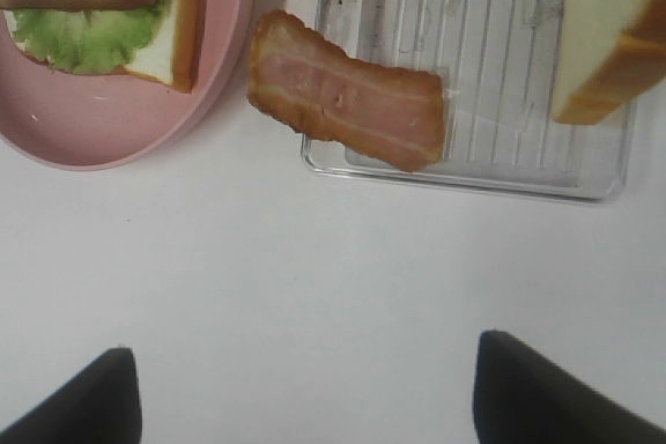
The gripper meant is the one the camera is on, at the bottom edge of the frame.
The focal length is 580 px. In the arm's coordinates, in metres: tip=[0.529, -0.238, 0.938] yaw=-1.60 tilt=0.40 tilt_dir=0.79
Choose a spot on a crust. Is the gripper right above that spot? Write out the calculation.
Crust: pixel (634, 69)
Where the gripper would land: (407, 272)
Gap right in the picture ≈ 0.078 m
Gap up in the picture ≈ 0.086 m
Picture right, in the arm's axes = (cos(yaw), sin(yaw)) = (cos(-1.60), sin(-1.60)) = (-0.029, -1.000)
Picture up, in the arm's axes = (-sin(yaw), cos(yaw)) = (1.000, -0.029)
Move = gap right × picture right + gap up × picture up = 0.078 × (-0.029, -1.000) + 0.086 × (1.000, -0.029) = (0.084, -0.080) m
Goal = tip + move = (0.529, -0.238) + (0.084, -0.080) = (0.613, -0.318) m
Length of the move = √(0.084² + (-0.080)²) = 0.116 m
Lined up (within 0.02 m)? 0.116 ≥ 0.02, so no
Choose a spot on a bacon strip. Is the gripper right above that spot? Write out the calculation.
Bacon strip: pixel (384, 112)
Where the gripper would land: (407, 272)
Gap right in the picture ≈ -0.012 m
Gap up in the picture ≈ 0.083 m
Picture right, in the arm's axes = (cos(yaw), sin(yaw)) = (cos(-1.60), sin(-1.60)) = (-0.029, -1.000)
Picture up, in the arm's axes = (-sin(yaw), cos(yaw)) = (1.000, -0.029)
Move = gap right × picture right + gap up × picture up = -0.012 × (-0.029, -1.000) + 0.083 × (1.000, -0.029) = (0.083, 0.010) m
Goal = tip + move = (0.529, -0.238) + (0.083, 0.010) = (0.612, -0.228) m
Length of the move = √(0.083² + 0.010²) = 0.084 m
Lined up (within 0.02 m)? 0.084 ≥ 0.02, so no
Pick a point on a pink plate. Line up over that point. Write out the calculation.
Pink plate: pixel (71, 121)
Where the gripper would land: (407, 272)
Gap right in the picture ≈ -0.214 m
Gap up in the picture ≈ 0.083 m
Picture right, in the arm's axes = (cos(yaw), sin(yaw)) = (cos(-1.60), sin(-1.60)) = (-0.029, -1.000)
Picture up, in the arm's axes = (-sin(yaw), cos(yaw)) = (1.000, -0.029)
Move = gap right × picture right + gap up × picture up = -0.214 × (-0.029, -1.000) + 0.083 × (1.000, -0.029) = (0.089, 0.212) m
Goal = tip + move = (0.529, -0.238) + (0.089, 0.212) = (0.618, -0.026) m
Length of the move = √(0.089² + 0.212²) = 0.230 m
Lined up before moving (within 0.02 m)? 0.230 ≥ 0.02, so no
